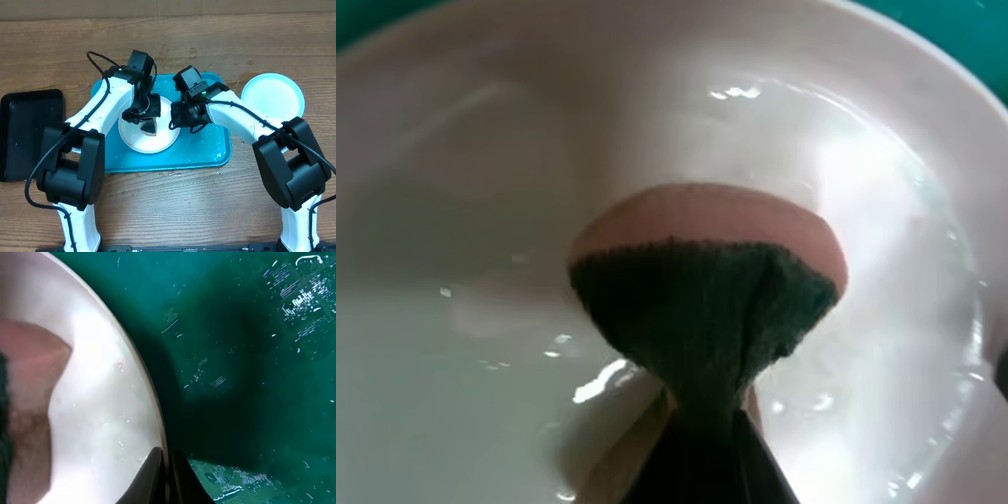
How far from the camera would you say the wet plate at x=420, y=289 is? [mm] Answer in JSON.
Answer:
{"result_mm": 105}
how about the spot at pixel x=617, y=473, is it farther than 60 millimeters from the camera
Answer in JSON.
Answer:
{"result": true}
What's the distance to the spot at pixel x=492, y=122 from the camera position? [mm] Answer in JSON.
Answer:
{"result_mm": 95}
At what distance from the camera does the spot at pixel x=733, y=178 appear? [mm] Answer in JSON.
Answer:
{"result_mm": 103}
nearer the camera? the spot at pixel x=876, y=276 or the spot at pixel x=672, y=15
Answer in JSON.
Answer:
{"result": "spot at pixel x=672, y=15"}
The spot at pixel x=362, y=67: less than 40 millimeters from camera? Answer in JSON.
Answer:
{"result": false}
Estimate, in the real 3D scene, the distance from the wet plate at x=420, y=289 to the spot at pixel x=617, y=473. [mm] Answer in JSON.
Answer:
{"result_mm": 62}
